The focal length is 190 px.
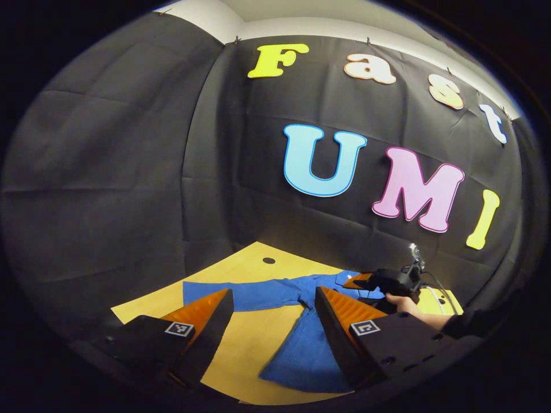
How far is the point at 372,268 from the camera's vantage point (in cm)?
69.6

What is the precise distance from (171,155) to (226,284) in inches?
25.00

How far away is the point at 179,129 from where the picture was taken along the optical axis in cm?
67.3

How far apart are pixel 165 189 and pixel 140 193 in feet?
0.388

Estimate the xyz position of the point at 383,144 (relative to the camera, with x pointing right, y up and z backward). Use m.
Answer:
(0.400, 0.264, -0.561)

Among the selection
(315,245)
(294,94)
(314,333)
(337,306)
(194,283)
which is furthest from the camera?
(315,245)

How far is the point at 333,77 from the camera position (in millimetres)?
549

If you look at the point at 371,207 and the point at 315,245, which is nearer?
the point at 371,207

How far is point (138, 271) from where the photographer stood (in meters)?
0.623

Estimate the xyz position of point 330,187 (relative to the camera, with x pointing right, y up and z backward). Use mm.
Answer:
(219, 87, -697)

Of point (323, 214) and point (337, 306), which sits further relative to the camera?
point (323, 214)

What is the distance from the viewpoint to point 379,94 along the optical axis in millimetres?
511

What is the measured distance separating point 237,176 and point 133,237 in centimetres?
59.5

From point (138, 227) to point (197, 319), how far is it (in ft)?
2.503

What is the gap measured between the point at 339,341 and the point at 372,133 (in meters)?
0.717

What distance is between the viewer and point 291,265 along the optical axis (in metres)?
0.745

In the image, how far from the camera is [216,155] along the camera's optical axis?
0.819 m

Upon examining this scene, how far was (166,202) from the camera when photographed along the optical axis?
711 millimetres

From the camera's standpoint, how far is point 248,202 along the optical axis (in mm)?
896

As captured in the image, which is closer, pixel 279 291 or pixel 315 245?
pixel 279 291

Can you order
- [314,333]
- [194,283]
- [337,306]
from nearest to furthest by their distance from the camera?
[337,306] < [314,333] < [194,283]

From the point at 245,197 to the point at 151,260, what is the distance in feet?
1.922

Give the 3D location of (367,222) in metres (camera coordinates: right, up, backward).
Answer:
(0.366, -0.070, -0.667)
